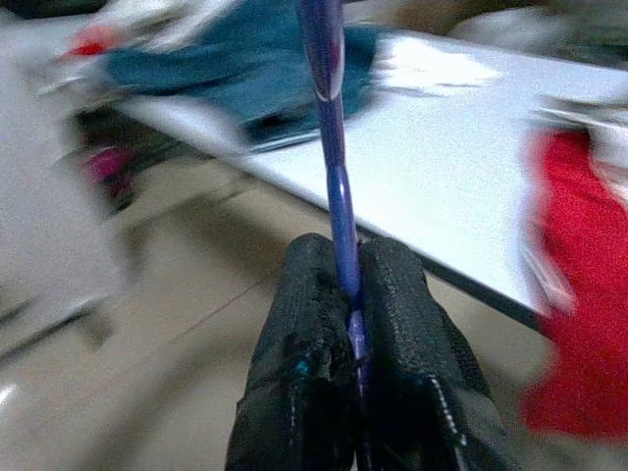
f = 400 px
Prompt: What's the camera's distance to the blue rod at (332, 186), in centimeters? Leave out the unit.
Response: 8.2

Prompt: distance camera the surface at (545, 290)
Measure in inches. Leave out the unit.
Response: 10.7

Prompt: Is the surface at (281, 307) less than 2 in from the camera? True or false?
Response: false

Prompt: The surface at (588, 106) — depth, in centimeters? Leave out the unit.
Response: 46.2

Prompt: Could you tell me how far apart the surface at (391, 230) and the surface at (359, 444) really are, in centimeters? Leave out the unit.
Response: 26.9

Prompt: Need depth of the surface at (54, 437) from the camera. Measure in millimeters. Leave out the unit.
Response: 852

